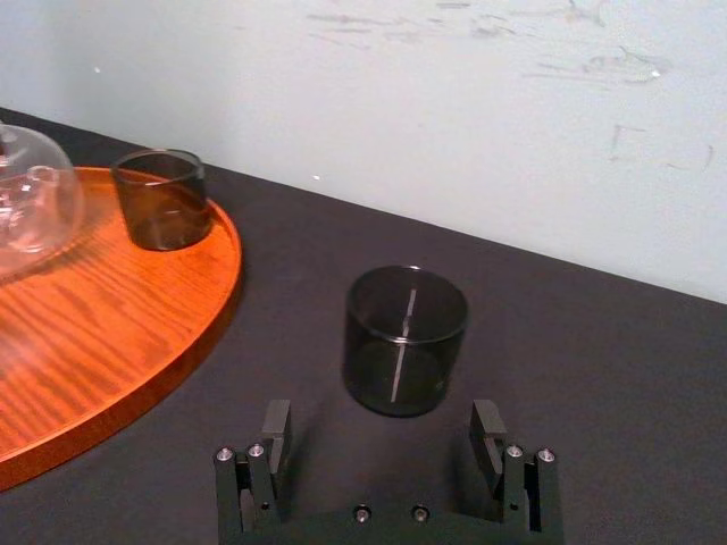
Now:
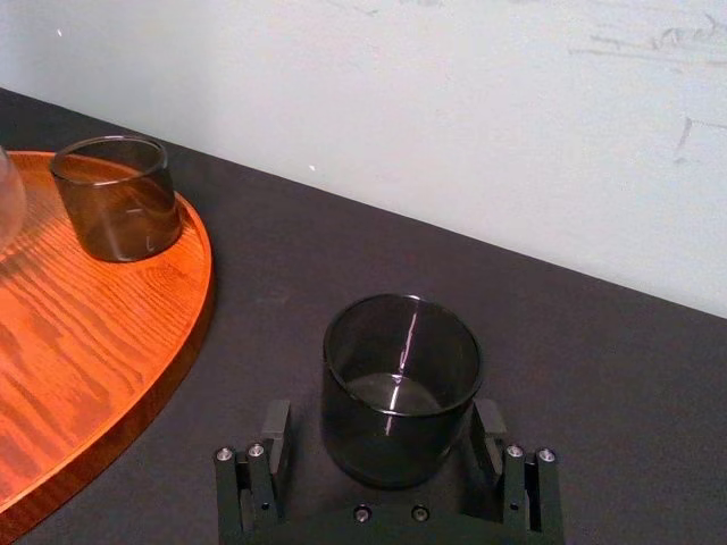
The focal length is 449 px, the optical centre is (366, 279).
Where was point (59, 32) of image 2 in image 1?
[97, 69]
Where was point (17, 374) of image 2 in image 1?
[94, 329]
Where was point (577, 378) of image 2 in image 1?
[537, 331]
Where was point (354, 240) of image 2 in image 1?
[355, 233]
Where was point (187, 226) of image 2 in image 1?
[217, 223]
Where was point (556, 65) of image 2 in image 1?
[512, 86]
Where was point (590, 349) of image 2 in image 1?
[549, 310]
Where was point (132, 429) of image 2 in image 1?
[188, 364]
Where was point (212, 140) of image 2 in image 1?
[230, 156]
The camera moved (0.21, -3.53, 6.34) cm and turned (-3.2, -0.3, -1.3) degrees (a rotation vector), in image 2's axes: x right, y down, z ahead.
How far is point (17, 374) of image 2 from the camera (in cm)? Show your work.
Same point in image 1: (94, 329)
Lens distortion: small
Corrected for the turn = (94, 329) rotated by (3.2, 0.3, 1.3) degrees = (98, 298)
Disparity in x = 98 − 17 = 81 px
Pixels from centre = 98 − 366 = -268 px
Depth = (focal length × move right − pixels from centre × move ahead) ÷ disparity = (449 × 0.21 − (-268) × 6.34) ÷ 81 = (94.29 − (-1699.12)) ÷ 81 = 1793.41 ÷ 81 = 22.1 cm
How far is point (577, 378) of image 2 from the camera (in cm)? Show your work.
Same point in image 1: (537, 331)
Lens distortion: small
Corrected for the turn = (537, 331) rotated by (3.2, 0.3, 1.3) degrees = (538, 310)
Disparity in y = 310 − 378 = -68 px
Pixels from centre = 310 − 279 = 31 px
Depth = (focal length × move down − pixels from centre × move ahead) ÷ disparity = (449 × (-3.53) − 31 × 6.34) ÷ (-68) = (-1584.97 − 196.54) ÷ (-68) = -1781.51 ÷ (-68) = 26.2 cm
